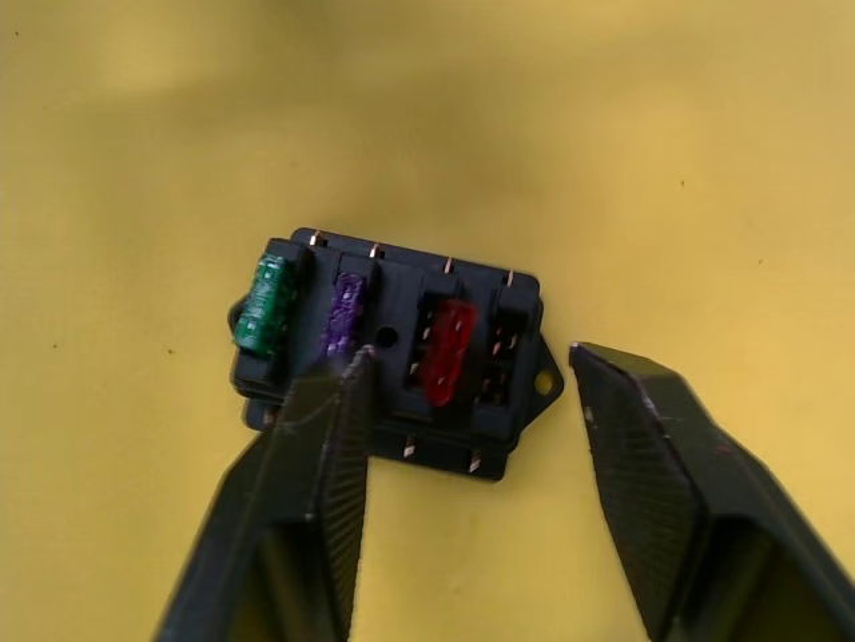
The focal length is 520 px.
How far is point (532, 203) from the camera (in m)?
0.143
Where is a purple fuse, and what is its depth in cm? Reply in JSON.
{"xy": [346, 314], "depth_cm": 11.0}
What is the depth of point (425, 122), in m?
0.146
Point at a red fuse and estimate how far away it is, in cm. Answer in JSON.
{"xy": [446, 351], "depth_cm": 11.1}
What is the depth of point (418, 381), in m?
0.113
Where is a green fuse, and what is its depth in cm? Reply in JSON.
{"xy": [269, 301], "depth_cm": 11.0}
